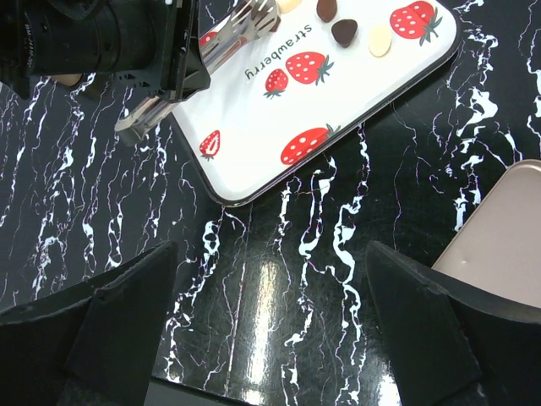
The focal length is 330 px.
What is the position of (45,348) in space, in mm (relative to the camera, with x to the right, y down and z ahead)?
(-45, 28, 65)

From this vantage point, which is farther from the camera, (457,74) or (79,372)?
(457,74)

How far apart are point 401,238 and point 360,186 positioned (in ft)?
0.241

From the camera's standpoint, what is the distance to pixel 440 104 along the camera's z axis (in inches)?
14.43

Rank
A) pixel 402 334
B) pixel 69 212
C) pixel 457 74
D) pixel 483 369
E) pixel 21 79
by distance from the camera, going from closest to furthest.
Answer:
pixel 483 369 < pixel 402 334 < pixel 21 79 < pixel 457 74 < pixel 69 212

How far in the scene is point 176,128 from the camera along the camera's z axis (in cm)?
46.8

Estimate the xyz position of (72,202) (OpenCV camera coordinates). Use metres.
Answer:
(-0.325, -0.007, 0.528)

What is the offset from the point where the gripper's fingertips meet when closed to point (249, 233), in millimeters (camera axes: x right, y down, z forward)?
(-28, 13, 263)

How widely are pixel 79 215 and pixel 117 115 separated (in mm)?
171

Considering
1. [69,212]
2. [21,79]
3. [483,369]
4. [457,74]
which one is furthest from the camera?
[69,212]

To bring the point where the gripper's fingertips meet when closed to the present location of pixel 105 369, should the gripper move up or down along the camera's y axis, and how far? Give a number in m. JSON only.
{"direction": "down", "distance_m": 0.024}

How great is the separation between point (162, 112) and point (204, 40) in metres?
0.200

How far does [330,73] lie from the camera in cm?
41.7

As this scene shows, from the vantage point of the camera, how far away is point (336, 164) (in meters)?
0.393

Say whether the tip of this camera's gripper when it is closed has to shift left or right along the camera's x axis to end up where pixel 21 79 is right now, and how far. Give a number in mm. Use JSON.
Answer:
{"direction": "left", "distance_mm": 173}

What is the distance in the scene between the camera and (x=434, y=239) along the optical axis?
0.340 meters

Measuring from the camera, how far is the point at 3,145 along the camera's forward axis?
621 mm

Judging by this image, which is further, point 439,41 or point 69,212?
point 69,212

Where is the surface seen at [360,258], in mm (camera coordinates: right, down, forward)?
(95, 56, 361)

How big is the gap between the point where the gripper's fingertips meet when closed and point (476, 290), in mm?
84

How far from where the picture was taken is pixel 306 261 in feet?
1.250

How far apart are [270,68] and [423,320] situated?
1.388 feet

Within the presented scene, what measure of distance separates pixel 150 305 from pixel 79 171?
51.1 cm

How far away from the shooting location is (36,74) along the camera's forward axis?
0.224 metres

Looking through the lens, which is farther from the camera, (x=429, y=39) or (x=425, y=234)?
(x=429, y=39)

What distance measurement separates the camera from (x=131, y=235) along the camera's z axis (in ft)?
1.554

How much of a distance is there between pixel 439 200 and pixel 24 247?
62.7 cm
